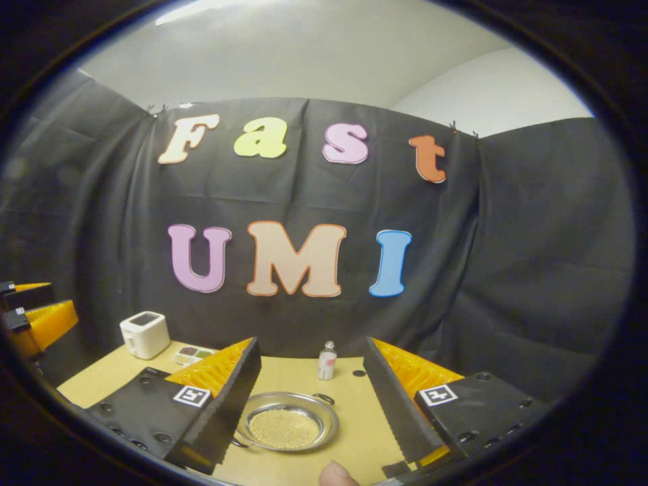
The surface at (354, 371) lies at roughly 73.8 cm from the camera.
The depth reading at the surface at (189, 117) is 76.4 cm.
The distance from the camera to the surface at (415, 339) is 90.5 cm.
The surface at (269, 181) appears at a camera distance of 81.8 cm.
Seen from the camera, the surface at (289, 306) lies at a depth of 81.8 cm.
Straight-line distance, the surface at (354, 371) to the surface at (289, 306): 41.5 cm.
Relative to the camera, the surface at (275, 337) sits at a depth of 81.1 cm.
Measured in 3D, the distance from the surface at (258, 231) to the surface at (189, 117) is 81.0 cm.
